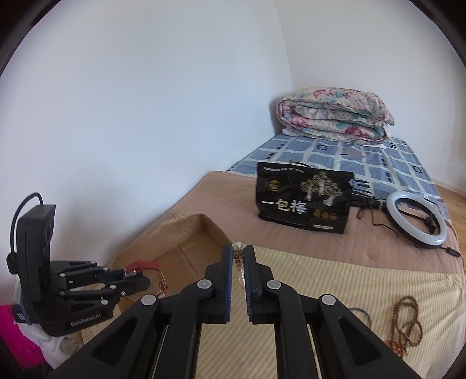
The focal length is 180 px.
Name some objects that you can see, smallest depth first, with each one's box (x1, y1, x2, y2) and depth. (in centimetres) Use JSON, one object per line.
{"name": "black plastic bag", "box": [256, 162, 354, 234], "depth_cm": 40.2}
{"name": "cardboard box", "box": [109, 214, 232, 312], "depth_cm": 41.2}
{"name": "folded floral quilt", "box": [277, 87, 395, 145], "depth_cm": 78.9}

